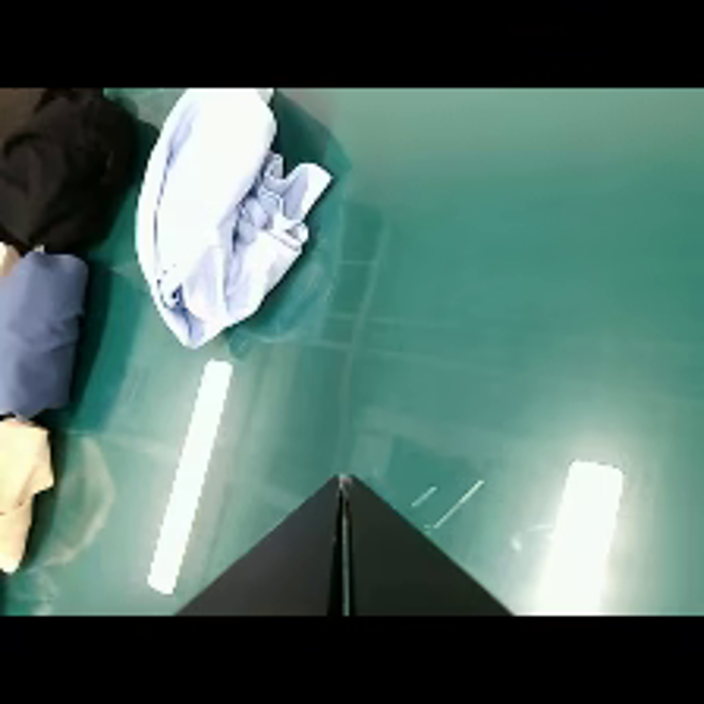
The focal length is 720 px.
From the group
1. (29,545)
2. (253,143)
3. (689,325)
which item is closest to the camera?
(689,325)

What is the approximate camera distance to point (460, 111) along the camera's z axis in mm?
548

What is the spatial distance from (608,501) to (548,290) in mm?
141

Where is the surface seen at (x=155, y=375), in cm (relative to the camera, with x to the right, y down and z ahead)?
(-15.2, -1.6, 73.1)

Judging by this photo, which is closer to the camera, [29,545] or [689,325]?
[689,325]

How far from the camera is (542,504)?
1.460 feet

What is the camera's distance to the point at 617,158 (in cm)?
45.9

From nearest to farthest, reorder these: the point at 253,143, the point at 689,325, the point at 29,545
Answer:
1. the point at 689,325
2. the point at 253,143
3. the point at 29,545

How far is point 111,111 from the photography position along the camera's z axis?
2.648 feet

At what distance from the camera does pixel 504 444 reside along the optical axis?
18.46 inches

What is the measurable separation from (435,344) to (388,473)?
99 millimetres

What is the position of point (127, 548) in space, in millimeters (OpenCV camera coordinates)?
(-174, 154, 705)

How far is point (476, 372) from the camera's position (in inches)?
19.41

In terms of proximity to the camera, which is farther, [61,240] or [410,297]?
[61,240]

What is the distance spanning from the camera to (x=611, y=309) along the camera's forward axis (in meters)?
0.44

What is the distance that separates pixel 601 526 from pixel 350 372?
22.0 cm

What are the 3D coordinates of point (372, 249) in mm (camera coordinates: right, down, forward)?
(53, -113, 575)

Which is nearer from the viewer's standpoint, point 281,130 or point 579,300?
point 579,300

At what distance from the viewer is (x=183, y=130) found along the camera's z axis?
0.63m

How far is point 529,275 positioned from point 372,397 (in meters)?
0.14

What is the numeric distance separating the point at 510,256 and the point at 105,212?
0.53 m

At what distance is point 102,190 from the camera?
0.82 meters

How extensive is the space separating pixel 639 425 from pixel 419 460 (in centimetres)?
14.7
